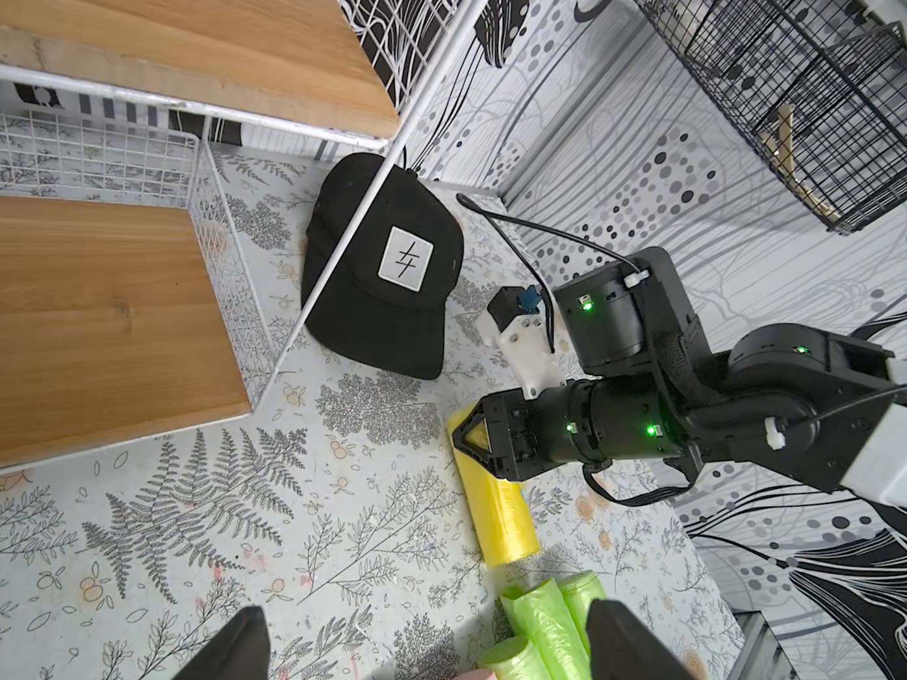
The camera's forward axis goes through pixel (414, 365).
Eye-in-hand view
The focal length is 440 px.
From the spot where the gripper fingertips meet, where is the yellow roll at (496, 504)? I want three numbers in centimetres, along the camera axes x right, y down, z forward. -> (6.5, 6.0, 29.8)
